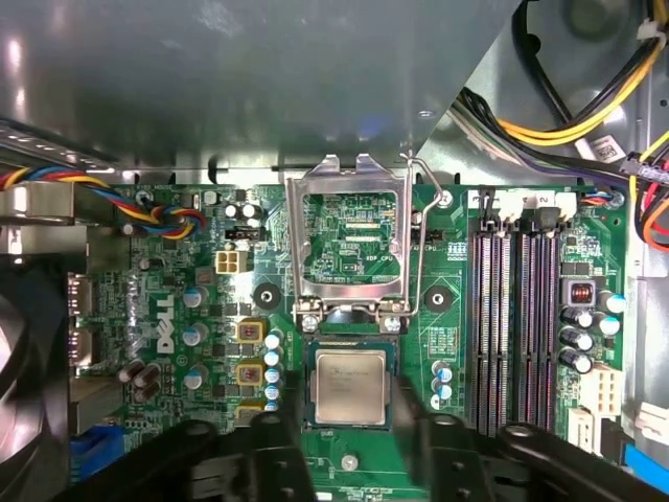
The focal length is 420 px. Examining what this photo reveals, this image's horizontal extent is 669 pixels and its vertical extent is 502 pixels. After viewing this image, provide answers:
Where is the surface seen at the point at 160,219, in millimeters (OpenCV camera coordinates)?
(-76, -18, 183)

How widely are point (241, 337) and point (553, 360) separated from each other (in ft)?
0.43

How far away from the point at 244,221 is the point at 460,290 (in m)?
0.10

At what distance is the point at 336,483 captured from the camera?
0.604 ft

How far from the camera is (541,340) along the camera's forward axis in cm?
17.2

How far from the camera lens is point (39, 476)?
130mm

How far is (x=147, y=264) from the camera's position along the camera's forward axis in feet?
0.58

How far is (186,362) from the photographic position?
18.6 cm

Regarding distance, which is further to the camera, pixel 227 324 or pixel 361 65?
pixel 227 324

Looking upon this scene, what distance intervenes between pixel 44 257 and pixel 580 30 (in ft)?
0.76

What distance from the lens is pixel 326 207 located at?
181 mm

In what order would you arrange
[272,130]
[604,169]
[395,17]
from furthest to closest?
1. [604,169]
2. [272,130]
3. [395,17]

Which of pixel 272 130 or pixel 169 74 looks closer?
pixel 169 74

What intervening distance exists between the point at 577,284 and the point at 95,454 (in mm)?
212

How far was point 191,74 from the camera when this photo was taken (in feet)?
0.29

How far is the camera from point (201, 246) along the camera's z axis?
0.604 ft

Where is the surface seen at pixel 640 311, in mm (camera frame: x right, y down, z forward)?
(141, 24, 187)

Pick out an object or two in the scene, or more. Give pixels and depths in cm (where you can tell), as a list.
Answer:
- cpu [349,386]: 17.8 cm
- black-framed socket [307,386]
- green motherboard [440,314]: 18.0 cm
